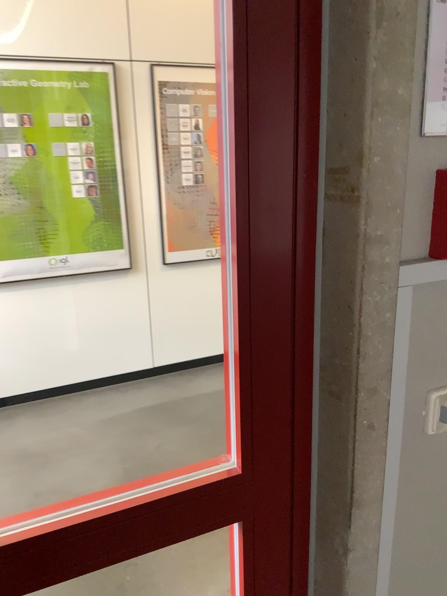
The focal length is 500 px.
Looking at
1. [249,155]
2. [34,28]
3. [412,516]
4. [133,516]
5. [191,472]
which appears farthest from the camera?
[34,28]

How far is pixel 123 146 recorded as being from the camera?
319cm

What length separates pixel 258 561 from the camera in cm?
86

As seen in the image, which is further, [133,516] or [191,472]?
[191,472]

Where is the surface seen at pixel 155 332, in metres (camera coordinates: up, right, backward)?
(-0.30, -0.49, -3.63)

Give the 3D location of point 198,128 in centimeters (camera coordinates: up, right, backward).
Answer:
(111, -17, -337)

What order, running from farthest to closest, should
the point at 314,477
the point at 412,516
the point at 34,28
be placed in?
the point at 34,28 → the point at 412,516 → the point at 314,477

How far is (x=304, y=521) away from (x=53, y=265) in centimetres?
267

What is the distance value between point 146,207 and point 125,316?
30.9 inches

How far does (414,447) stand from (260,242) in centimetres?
49

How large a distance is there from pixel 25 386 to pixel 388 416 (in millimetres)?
3004

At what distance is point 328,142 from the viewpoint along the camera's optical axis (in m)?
0.71

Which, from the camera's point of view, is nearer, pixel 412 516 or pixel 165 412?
pixel 412 516

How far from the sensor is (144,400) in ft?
11.1

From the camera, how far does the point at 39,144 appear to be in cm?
299

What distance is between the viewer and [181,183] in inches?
135

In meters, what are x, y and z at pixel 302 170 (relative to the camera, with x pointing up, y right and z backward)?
(0.17, 0.11, -0.71)

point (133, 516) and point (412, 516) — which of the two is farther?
point (412, 516)

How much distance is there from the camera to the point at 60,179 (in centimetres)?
309

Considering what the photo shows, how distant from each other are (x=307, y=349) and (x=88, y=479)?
2.12 metres

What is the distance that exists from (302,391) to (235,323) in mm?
187

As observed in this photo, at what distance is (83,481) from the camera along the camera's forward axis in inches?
98.9

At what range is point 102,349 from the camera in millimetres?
3504
